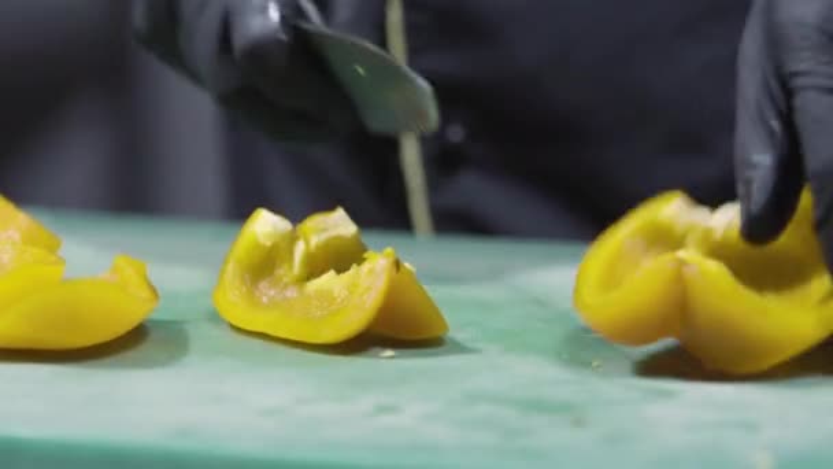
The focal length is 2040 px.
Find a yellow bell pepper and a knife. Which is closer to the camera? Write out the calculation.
Yellow bell pepper: at (321, 284), depth ≈ 74.9 cm
Knife: at (376, 82), depth ≈ 84.0 cm
Depths: 74.9 < 84.0
Answer: yellow bell pepper
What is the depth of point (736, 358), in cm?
70.2
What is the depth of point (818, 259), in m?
0.730
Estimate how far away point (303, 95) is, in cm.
89.8
